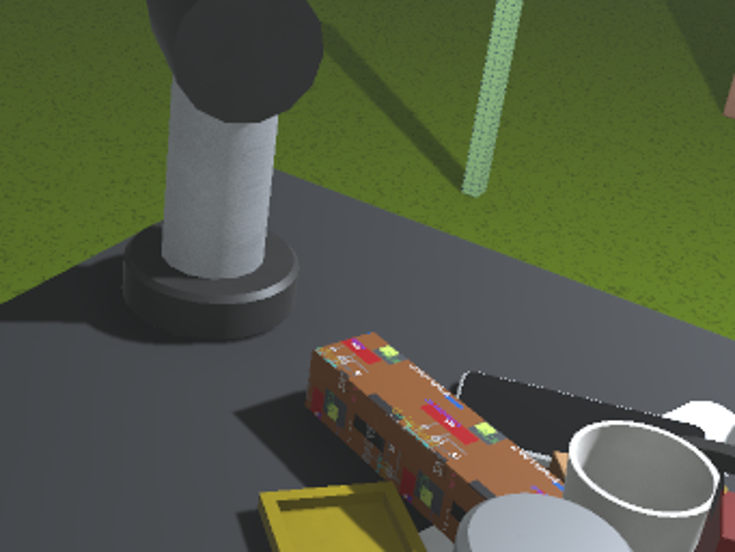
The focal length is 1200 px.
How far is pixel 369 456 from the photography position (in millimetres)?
700

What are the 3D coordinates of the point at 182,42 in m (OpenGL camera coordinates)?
(-0.108, 0.136, -0.689)

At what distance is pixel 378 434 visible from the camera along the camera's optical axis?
0.69 meters

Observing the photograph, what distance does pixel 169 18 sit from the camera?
2.324 feet

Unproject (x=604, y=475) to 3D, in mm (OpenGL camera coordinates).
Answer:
(112, -94, -588)

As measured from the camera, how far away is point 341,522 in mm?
652

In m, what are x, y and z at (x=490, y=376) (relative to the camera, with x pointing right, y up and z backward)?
(0.079, -0.064, -0.788)

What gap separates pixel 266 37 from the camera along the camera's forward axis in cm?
70.4

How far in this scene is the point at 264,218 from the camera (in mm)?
801

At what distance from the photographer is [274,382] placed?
0.76 metres

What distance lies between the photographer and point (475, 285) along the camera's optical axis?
35.75 inches

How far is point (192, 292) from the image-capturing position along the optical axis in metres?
0.78
